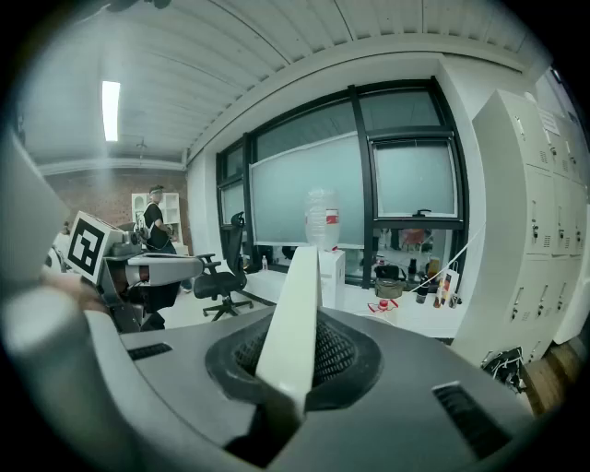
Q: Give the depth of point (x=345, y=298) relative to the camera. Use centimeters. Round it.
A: About 121 centimeters.
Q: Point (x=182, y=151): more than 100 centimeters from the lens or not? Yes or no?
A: Yes.
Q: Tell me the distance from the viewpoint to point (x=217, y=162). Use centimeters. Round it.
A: About 250 centimeters.
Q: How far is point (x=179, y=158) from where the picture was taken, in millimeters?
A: About 2469 millimeters.
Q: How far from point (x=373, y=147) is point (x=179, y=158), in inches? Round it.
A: About 154 inches.
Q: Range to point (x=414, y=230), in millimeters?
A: About 1173 millimeters.
